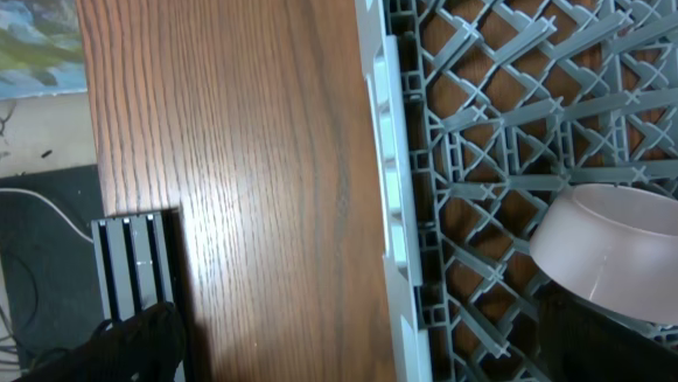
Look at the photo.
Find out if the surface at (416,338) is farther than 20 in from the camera No
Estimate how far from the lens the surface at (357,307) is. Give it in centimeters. 33.9 cm, roughly.
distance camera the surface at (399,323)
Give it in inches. The depth is 12.1 in.
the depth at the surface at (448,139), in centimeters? Maybe 32.5 cm.
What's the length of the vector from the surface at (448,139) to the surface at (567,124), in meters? 0.106 m or so.
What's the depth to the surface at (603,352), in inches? Looks like 2.6 in.
